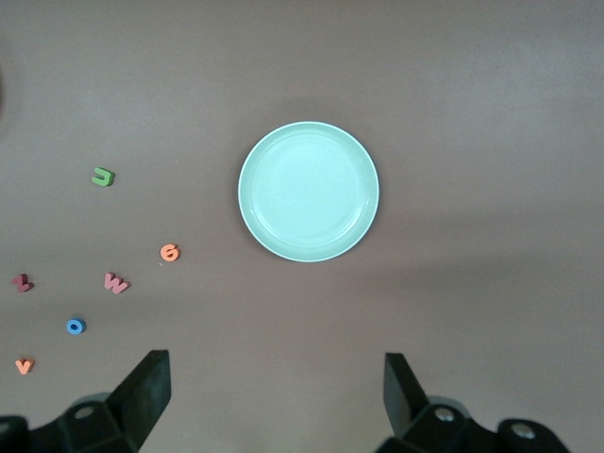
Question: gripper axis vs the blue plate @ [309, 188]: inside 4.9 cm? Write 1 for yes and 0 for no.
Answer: 0

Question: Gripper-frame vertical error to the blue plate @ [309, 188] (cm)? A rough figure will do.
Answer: Up 7 cm.

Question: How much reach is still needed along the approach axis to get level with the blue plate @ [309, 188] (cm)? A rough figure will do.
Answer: 38 cm.

